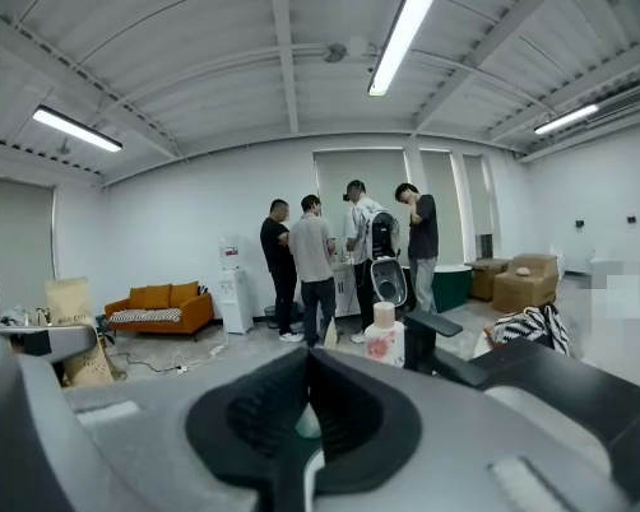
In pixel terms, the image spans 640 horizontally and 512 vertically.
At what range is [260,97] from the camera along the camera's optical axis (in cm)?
185.2

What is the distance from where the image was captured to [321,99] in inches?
81.22

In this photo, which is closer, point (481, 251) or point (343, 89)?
point (343, 89)

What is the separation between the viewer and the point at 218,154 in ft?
8.606

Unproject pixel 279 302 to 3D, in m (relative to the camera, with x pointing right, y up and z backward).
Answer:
(-0.458, -0.536, -2.143)

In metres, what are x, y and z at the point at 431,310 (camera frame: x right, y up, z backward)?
(1.292, -0.626, -2.023)

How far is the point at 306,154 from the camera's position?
2.748 meters

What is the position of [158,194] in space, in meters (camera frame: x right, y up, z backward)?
(-2.718, 1.048, -2.563)

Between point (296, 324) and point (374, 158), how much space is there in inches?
111.13

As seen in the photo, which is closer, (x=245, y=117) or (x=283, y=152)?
(x=245, y=117)

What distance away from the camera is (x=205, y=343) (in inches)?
82.67

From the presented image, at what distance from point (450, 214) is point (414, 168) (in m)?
1.048

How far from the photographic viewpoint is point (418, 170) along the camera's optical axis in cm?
290.5

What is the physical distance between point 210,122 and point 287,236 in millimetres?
1984

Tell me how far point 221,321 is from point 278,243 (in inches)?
68.38

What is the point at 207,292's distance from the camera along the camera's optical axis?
2.678 meters

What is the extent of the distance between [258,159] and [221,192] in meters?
0.766

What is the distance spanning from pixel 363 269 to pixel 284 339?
1.235 metres

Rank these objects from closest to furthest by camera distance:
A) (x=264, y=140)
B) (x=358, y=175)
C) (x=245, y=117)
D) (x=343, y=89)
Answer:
(x=343, y=89) < (x=245, y=117) < (x=264, y=140) < (x=358, y=175)

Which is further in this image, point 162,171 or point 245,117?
point 162,171

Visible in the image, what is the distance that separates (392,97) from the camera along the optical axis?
205.4cm

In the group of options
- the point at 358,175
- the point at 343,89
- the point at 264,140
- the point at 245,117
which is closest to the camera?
the point at 343,89

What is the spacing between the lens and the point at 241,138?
8.101 feet
